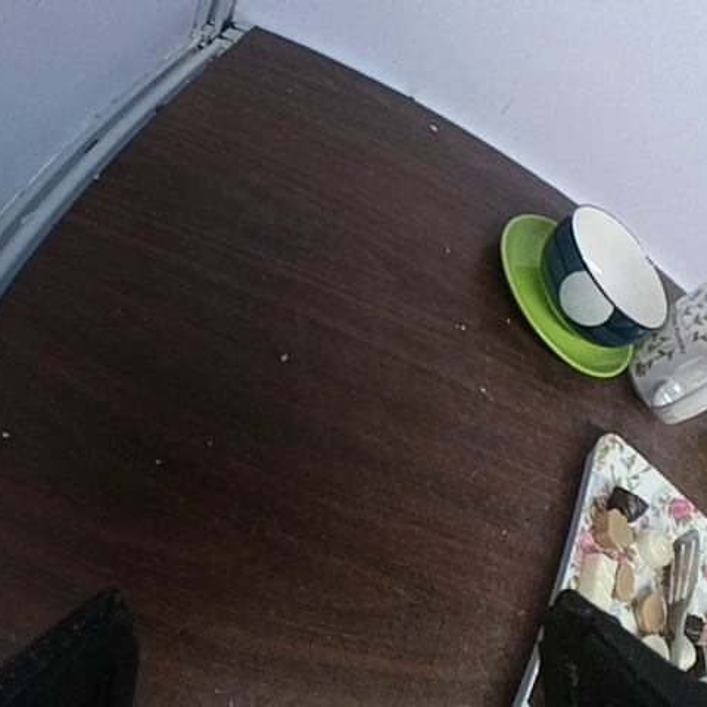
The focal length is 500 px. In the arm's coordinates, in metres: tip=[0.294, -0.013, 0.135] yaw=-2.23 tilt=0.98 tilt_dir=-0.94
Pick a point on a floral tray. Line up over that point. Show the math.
Floral tray: pixel (613, 464)
Spot straight below the gripper: (229, 616)
Offset right in the image ~ 0.269 m
Offset up in the image ~ 0.094 m
Image right, in the arm's axes = (cos(yaw), sin(yaw)) = (cos(-2.23), sin(-2.23)) = (-0.612, -0.790)
Image up, in the arm's axes = (-sin(yaw), cos(yaw)) = (0.790, -0.612)
Move = offset right * image right + offset up * image up = 0.269 * (-0.612, -0.790) + 0.094 * (0.790, -0.612) = (-0.090, -0.270) m
New position = tip + move = (0.294, -0.013) + (-0.090, -0.270) = (0.204, -0.283) m
Distance to move = sqrt((-0.090)**2 + (-0.270)**2) = 0.285 m
Lined up before the move (within 0.02 m)? 0.285 >= 0.02, so no
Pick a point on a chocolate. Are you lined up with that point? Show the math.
Chocolate: pixel (623, 500)
Spot straight below the gripper: (229, 616)
Offset right in the image ~ 0.252 m
Offset up in the image ~ 0.063 m
Image right, in the arm's axes = (cos(yaw), sin(yaw)) = (cos(-2.23), sin(-2.23)) = (-0.612, -0.790)
Image up, in the arm's axes = (-sin(yaw), cos(yaw)) = (0.790, -0.612)
Move = offset right * image right + offset up * image up = 0.252 * (-0.612, -0.790) + 0.063 * (0.790, -0.612) = (-0.104, -0.238) m
New position = tip + move = (0.294, -0.013) + (-0.104, -0.238) = (0.190, -0.251) m
Distance to move = sqrt((-0.104)**2 + (-0.238)**2) = 0.260 m
Lined up (within 0.02 m)? 0.260 >= 0.02, so no
